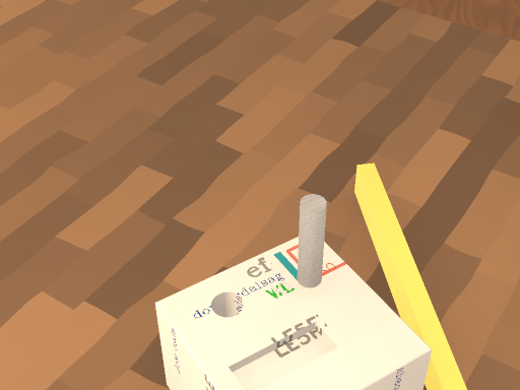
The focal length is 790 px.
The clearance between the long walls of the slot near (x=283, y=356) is 1.5 cm.
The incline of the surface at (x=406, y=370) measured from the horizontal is 89°.
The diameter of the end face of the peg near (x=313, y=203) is 1.0 cm.
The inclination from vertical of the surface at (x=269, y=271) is 90°.
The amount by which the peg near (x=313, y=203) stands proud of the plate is 4.3 cm.
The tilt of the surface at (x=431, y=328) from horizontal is 0°.
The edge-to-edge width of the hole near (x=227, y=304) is 1.4 cm.
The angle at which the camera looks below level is 41°.
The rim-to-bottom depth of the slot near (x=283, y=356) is 0.5 cm.
